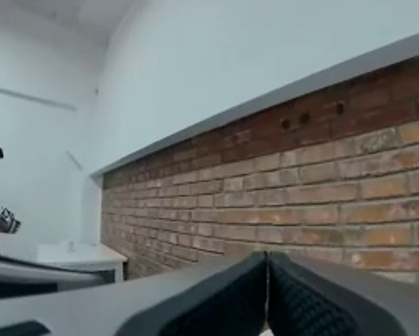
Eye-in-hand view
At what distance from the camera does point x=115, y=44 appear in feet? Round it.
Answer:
9
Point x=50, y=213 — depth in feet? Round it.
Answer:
8
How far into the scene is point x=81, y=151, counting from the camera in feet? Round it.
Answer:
9
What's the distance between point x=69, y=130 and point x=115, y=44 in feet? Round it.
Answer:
4
